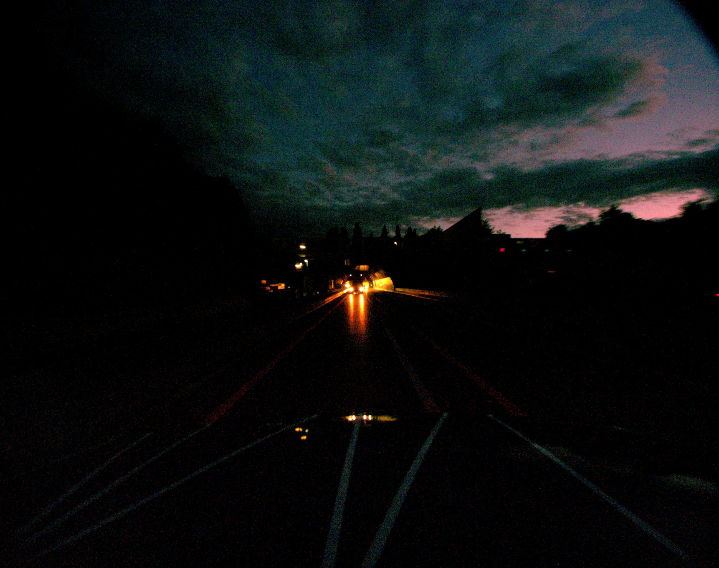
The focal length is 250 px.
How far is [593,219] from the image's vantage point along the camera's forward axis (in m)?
48.6

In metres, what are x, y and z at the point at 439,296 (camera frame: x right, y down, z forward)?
(6.25, 0.79, 20.12)

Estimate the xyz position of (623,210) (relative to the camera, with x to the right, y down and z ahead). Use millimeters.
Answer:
(48418, -13972, 46462)

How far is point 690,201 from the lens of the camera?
38.8 m

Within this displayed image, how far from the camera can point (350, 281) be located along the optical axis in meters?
45.3

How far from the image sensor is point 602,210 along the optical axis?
48095mm

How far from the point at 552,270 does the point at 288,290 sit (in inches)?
889

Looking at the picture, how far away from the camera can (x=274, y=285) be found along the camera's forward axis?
20647mm

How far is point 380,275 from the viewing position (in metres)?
68.6

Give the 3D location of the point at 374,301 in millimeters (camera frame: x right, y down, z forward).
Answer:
(1298, 1359, 23942)

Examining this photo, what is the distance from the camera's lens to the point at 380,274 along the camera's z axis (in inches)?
2643

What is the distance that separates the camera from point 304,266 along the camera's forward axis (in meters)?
45.0

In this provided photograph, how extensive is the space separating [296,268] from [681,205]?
5958 centimetres

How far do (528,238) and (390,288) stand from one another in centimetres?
2489

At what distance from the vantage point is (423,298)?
24760 millimetres
